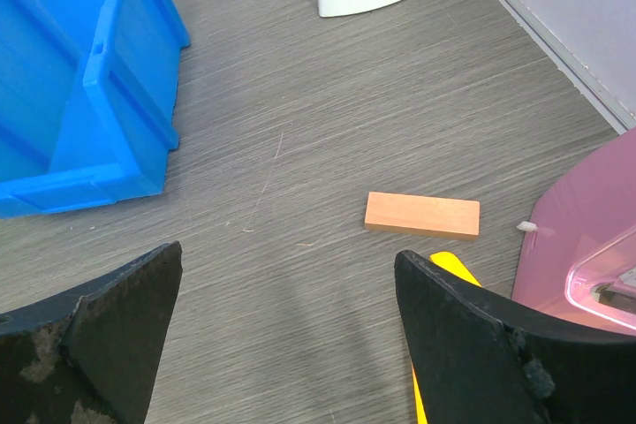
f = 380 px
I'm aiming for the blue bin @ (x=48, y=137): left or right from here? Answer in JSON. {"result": "left"}
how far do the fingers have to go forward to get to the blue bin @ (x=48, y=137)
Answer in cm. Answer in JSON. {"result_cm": 21.4}
